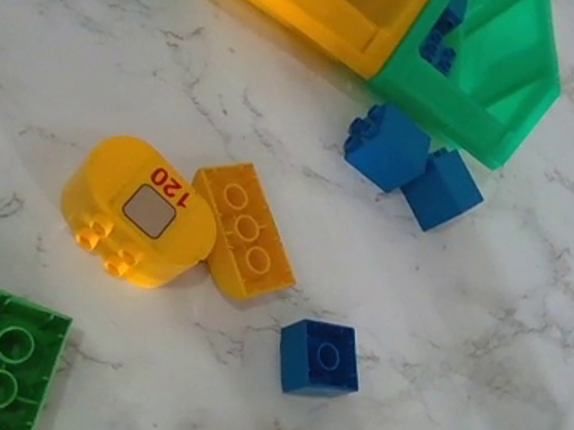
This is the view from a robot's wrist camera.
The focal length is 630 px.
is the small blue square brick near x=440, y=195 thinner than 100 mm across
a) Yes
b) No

a

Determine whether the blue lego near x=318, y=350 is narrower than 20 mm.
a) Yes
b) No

b

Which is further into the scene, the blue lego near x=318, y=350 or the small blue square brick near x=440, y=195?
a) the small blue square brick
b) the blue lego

a

